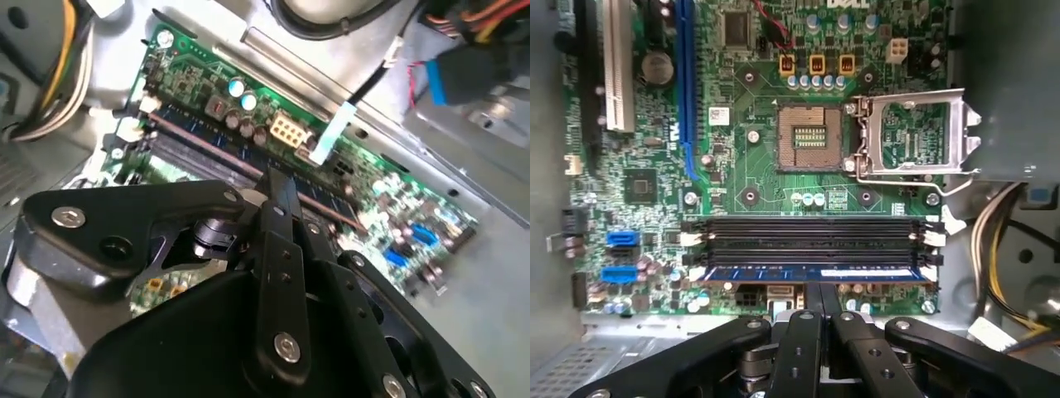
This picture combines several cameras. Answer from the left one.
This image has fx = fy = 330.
[request] How far away does the green motherboard at (189, 75) sit from the point where this was shot?
[reply] 17.8 centimeters
[request] How far away does the surface at (248, 225) sit from the point where this was shot?
[reply] 11.2 centimeters
[request] How far away does the surface at (56, 76) sit from the point where this was shot?
[reply] 17.5 centimeters
[request] How far away does the surface at (298, 211) sit from the point where this was shot?
[reply] 13.1 centimeters
[request] How far away does the surface at (462, 335) sit from the point where this was shot?
[reply] 21.3 centimeters
[request] How far away does the surface at (328, 211) sit from the point where this was shot?
[reply] 18.8 centimeters
[request] Give me the depth of the surface at (200, 312).
[reply] 7.0 centimeters
